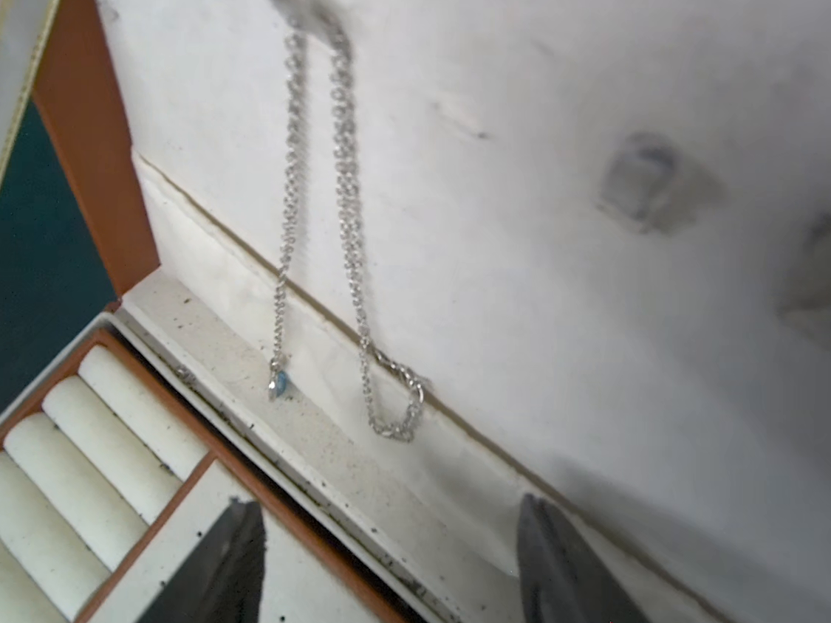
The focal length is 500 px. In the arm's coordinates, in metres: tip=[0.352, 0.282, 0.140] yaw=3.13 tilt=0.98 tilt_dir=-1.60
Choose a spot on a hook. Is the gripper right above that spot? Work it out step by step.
Hook: pixel (315, 15)
Going straight down, the gripper lands at: (371, 545)
Gap right in the picture ≈ -0.012 m
Gap up in the picture ≈ 0.067 m
Picture right, in the arm's axes = (cos(yaw), sin(yaw)) = (cos(3.13), sin(3.13)) = (-1.000, 0.012)
Picture up, in the arm's axes = (-sin(yaw), cos(yaw)) = (-0.012, -1.000)
Move = gap right · picture right + gap up · picture up = -0.012 · (-1.000, 0.012) + 0.067 · (-0.012, -1.000) = (0.011, -0.067) m
New position = tip + move = (0.352, 0.282) + (0.011, -0.067) = (0.363, 0.215) m
Length of the move = √(0.011² + (-0.067)²) = 0.068 m
Lined up (within 0.02 m)? 0.068 ≥ 0.02, so no
